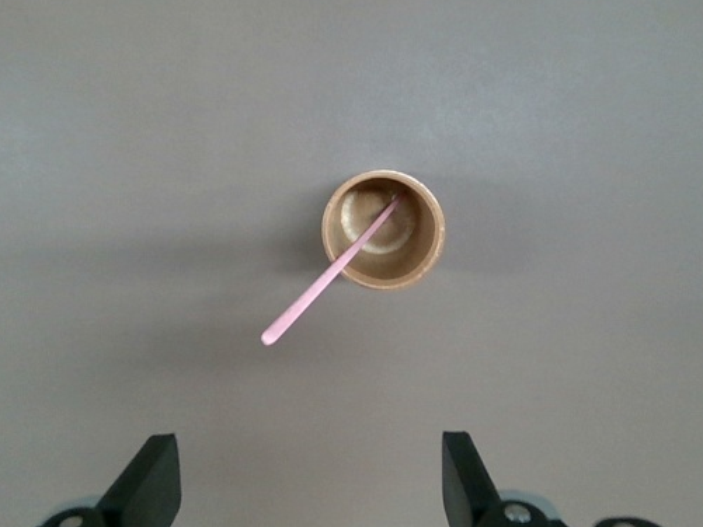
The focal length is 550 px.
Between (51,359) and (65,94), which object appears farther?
(51,359)

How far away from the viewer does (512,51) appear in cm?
45.5

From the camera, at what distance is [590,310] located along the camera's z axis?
0.494m

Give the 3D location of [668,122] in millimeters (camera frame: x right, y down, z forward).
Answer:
(272, -121, 463)

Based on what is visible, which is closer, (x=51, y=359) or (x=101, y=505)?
(x=101, y=505)

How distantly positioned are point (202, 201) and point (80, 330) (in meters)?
0.172

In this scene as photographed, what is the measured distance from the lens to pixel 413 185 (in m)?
0.407

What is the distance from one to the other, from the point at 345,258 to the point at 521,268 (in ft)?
0.649

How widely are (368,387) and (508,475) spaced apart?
0.532 feet

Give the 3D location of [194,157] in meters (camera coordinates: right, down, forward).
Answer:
(-0.139, -0.094, 0.476)

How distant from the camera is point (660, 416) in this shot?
1.680ft

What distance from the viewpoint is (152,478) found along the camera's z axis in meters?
0.133

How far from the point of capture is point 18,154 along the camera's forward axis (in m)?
0.478

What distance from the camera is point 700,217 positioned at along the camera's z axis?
477 mm

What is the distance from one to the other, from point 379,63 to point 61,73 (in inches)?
10.92

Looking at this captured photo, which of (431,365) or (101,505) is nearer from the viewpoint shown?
(101,505)

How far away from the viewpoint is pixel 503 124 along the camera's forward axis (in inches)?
18.34
